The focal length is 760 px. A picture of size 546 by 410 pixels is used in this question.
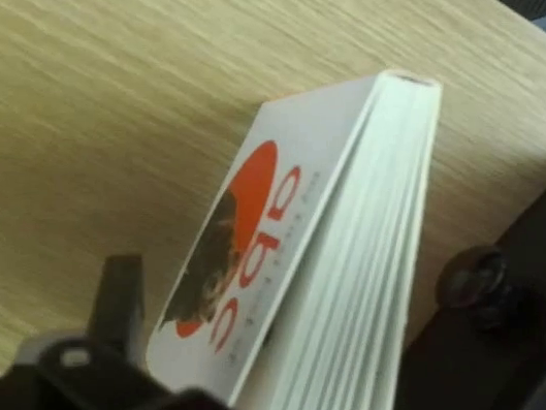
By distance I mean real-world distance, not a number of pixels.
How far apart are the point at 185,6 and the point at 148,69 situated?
0.024 metres

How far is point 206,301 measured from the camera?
0.199 meters

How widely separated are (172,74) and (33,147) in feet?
0.165

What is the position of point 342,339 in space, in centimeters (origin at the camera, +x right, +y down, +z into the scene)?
(1.4, 2.7, 15.3)

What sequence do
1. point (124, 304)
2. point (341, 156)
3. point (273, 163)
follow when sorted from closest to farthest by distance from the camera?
point (124, 304), point (341, 156), point (273, 163)

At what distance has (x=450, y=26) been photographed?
0.265 metres

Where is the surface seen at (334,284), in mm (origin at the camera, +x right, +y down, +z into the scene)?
(12, 16, 153)

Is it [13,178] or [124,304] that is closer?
[124,304]

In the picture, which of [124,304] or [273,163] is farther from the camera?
[273,163]

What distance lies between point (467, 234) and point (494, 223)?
11 mm

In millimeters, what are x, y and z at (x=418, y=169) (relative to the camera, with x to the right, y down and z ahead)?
(29, -7, 156)

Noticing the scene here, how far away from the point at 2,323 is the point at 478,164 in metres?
0.169

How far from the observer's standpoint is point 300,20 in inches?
9.94

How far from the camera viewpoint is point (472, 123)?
269mm

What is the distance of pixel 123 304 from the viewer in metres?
0.132

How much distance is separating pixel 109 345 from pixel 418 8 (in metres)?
0.183

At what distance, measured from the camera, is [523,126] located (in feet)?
0.898

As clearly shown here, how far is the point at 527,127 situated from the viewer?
0.274 m

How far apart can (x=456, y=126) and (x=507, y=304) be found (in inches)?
2.73

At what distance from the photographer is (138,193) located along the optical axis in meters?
0.243

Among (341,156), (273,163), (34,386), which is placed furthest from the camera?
(273,163)

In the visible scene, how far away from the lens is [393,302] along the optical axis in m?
0.156

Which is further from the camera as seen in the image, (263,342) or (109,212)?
(109,212)
